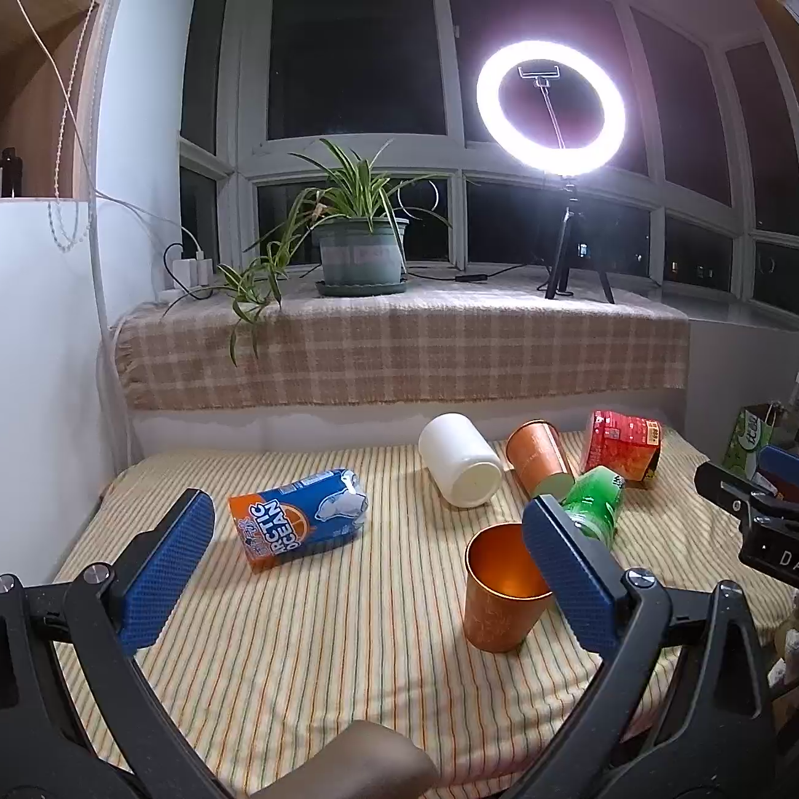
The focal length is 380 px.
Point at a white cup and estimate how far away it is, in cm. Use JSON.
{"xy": [462, 467], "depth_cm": 35.7}
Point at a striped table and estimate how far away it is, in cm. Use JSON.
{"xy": [302, 664], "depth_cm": 21.7}
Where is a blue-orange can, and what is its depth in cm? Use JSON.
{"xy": [302, 519], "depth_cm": 31.2}
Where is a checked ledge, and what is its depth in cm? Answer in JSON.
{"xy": [401, 350], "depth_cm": 47.8}
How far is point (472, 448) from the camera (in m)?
0.37
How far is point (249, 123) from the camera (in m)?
0.95
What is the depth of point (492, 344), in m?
0.47
